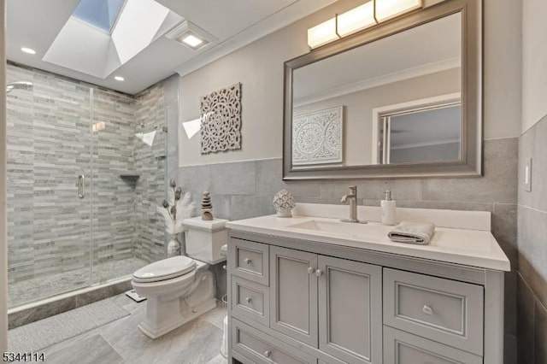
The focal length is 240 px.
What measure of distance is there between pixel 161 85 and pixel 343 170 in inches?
105

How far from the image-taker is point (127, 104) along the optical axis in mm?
3400

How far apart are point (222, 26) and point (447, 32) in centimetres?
161

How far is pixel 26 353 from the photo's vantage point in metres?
1.58

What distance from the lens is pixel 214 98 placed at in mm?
2371

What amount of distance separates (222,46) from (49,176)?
2488 millimetres

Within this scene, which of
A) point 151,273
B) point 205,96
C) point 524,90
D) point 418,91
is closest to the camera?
point 524,90

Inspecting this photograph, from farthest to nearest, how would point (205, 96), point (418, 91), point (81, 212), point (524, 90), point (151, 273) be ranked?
1. point (81, 212)
2. point (205, 96)
3. point (151, 273)
4. point (418, 91)
5. point (524, 90)

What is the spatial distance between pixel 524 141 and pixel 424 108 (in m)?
0.45

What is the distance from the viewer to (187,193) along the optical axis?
8.64 feet

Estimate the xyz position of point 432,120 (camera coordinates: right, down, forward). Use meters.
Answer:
(0.86, -0.34, 1.28)

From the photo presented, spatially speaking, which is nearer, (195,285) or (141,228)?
(195,285)

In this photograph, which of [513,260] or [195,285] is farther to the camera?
[195,285]

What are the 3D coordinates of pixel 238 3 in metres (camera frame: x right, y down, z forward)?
(-0.25, -1.30, 1.73)

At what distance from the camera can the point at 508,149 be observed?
1092 mm

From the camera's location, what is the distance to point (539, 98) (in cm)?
84

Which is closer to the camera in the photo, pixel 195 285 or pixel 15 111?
pixel 195 285

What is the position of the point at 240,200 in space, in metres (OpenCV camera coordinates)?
(-0.30, 0.17, 2.15)

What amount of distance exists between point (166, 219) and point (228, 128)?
1.18 meters

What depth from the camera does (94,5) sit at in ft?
8.31

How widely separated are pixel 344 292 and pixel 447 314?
14.0 inches

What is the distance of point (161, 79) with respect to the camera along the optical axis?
2.99 m

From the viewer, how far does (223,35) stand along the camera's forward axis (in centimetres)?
209
